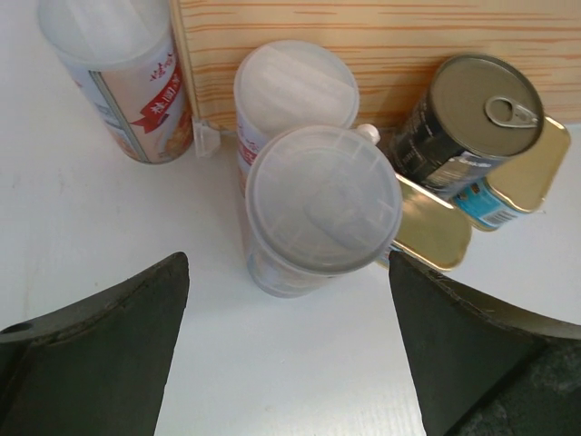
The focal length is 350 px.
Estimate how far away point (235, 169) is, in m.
0.295
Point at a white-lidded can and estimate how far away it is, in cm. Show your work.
Position in the image: (323, 193)
Edge pixels: (247, 212), (401, 208)
Apparent size = √((401 − 247)² + (212 − 208)²) = 154 px
Actual size ≈ 6.3 cm
Depth = focal length × actual size ÷ apparent size = 350 × 6.3 ÷ 154 = 14.3 cm
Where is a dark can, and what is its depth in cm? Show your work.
Position in the image: (478, 115)
Edge pixels: (423, 97), (510, 157)
Apparent size = √((510 − 423)² + (157 − 97)²) = 106 px
Actual size ≈ 6.3 cm
Depth = focal length × actual size ÷ apparent size = 350 × 6.3 ÷ 106 = 20.8 cm
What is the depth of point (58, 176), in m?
0.275
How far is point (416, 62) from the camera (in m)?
0.233
